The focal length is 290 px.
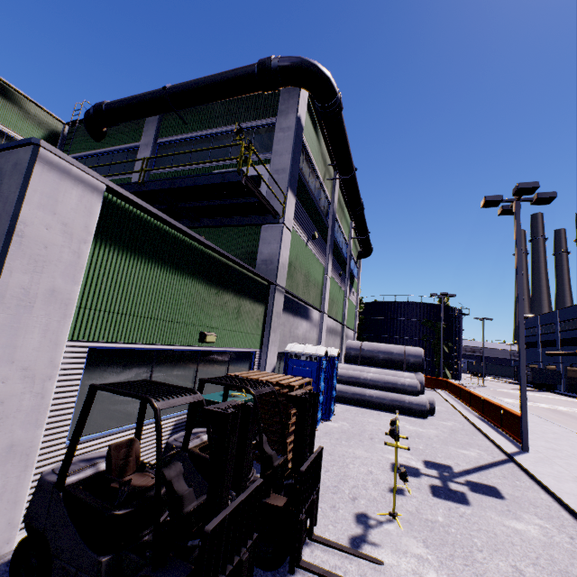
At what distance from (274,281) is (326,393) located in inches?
212

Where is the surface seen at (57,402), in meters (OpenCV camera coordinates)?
(-3.38, 1.67, 4.22)

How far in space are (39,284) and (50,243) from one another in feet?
1.83

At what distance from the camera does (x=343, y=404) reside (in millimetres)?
15977

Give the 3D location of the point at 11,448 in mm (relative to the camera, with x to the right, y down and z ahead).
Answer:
(-3410, 1968, 3549)

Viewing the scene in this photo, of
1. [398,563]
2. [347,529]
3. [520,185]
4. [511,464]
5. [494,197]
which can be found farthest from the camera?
[494,197]

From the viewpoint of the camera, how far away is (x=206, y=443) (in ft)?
16.4

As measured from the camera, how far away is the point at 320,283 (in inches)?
711

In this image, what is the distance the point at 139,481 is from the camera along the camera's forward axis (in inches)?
138

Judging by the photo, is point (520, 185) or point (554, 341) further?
point (554, 341)

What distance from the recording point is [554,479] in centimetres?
793

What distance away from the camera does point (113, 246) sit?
4938 mm

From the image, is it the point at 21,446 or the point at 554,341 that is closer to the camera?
the point at 21,446

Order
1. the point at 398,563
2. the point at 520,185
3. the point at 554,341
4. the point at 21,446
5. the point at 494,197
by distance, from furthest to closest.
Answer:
the point at 554,341 > the point at 494,197 > the point at 520,185 > the point at 398,563 > the point at 21,446

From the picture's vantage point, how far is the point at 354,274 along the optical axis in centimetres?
3266

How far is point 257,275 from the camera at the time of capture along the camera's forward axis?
969cm

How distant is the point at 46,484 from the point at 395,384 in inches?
616

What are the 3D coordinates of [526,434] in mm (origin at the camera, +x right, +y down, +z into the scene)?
(8569, 5232, 10367)

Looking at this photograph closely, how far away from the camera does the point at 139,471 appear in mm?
3752

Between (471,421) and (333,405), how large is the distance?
7728 millimetres

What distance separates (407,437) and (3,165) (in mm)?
8023

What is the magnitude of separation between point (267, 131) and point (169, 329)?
10751 millimetres

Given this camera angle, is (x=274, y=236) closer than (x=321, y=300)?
Yes
